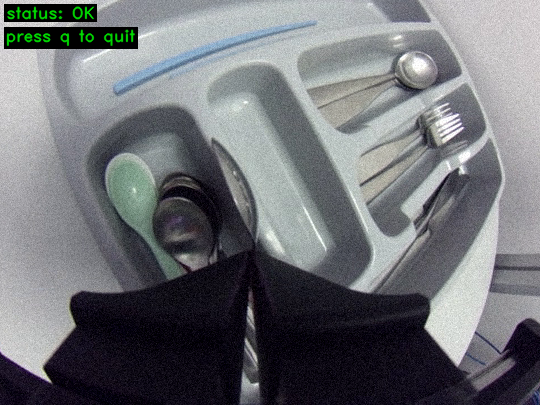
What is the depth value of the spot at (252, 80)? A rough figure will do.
The depth is 127 mm.

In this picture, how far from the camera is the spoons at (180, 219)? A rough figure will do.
The depth is 119 mm.

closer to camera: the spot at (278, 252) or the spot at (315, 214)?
The spot at (278, 252) is closer to the camera.

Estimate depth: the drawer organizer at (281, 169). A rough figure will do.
Roughly 150 mm from the viewpoint.

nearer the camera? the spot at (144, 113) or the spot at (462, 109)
The spot at (144, 113) is closest.

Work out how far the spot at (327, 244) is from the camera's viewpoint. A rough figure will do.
The spot at (327, 244) sits about 154 mm away.

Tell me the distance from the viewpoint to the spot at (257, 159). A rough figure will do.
The camera is 146 mm from the spot at (257, 159).

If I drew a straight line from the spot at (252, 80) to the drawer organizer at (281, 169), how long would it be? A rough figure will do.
Best guess: 54 mm.

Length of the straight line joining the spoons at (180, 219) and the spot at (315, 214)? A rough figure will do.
It's about 78 mm.

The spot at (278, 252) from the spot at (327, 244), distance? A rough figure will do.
Best guess: 49 mm.

